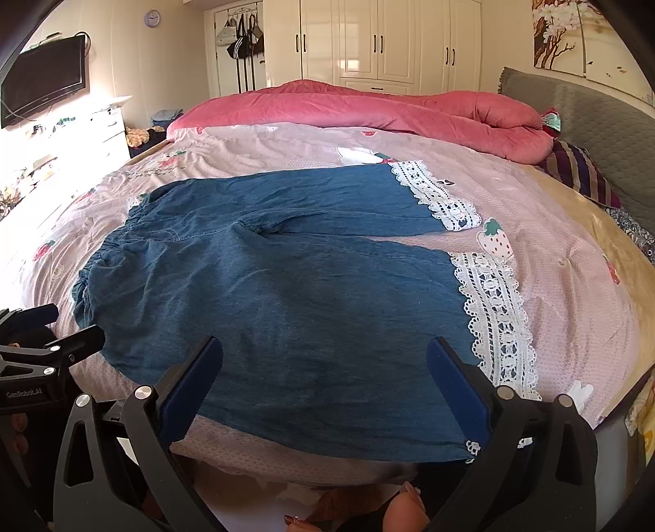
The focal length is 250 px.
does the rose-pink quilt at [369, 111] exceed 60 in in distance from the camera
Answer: No
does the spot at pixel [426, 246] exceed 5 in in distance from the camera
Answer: Yes
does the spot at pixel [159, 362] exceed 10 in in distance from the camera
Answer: No
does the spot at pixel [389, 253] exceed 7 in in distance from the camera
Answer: Yes
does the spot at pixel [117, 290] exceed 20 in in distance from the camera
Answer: No
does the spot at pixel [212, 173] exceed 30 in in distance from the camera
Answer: No
